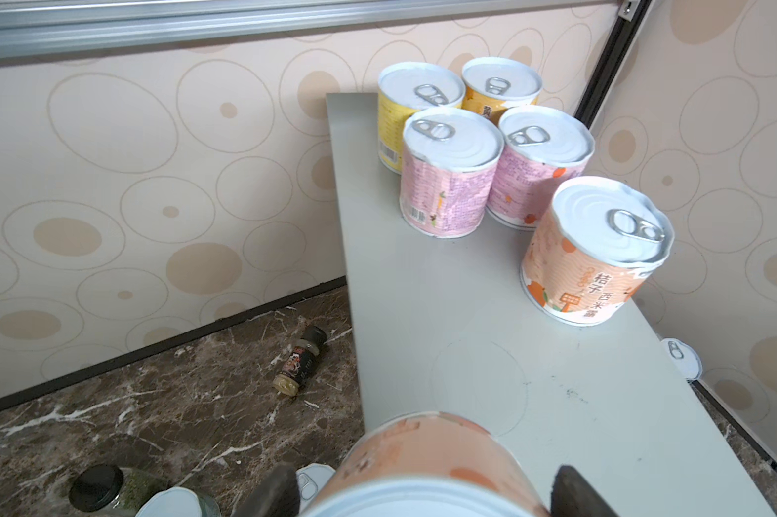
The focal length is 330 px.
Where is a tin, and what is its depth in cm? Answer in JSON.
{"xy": [415, 85], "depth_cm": 28.6}
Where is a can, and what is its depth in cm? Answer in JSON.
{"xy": [603, 237], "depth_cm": 20.1}
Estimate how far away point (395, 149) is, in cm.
29.6
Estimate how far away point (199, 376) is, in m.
0.541
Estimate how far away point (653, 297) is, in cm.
71.6
